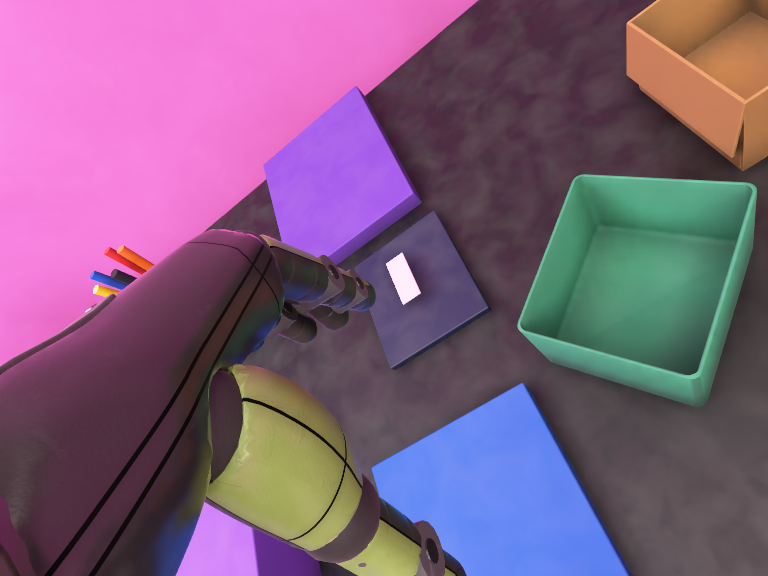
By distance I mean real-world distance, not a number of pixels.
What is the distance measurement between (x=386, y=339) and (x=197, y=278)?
459 mm

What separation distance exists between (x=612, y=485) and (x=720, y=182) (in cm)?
24.7

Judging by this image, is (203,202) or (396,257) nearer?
(396,257)

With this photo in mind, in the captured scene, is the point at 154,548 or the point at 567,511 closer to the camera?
the point at 154,548

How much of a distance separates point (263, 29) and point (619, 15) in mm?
637

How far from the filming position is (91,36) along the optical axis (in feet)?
2.77

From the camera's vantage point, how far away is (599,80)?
0.56 meters

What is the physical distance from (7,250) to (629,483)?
51.37 inches

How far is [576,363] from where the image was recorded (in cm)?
41.2

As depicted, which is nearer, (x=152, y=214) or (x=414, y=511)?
(x=414, y=511)

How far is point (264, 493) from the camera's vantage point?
9.6cm

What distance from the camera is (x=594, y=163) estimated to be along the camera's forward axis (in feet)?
1.70

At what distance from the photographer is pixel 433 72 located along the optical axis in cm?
72.5

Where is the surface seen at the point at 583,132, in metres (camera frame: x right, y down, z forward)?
(0.223, -0.174, 0.540)

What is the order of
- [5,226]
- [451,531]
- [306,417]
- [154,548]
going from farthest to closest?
[5,226], [451,531], [306,417], [154,548]

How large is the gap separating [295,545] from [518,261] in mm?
450

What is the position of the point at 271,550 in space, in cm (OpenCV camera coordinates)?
(-10.8, 25.1, 46.1)

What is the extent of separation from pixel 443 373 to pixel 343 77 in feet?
2.53

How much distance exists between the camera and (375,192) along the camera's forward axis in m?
0.65

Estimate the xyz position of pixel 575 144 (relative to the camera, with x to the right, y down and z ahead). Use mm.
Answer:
(214, -160, 539)

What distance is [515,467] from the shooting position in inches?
16.52

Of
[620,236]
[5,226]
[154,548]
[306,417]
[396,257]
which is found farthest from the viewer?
[5,226]

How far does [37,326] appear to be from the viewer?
130.5 cm
